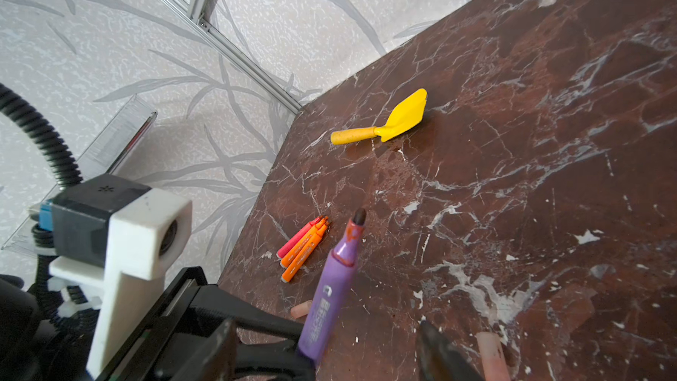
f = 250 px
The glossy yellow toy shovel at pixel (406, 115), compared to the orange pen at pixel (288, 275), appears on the right side in the image.
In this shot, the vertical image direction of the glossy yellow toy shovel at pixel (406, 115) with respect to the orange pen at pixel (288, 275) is up.
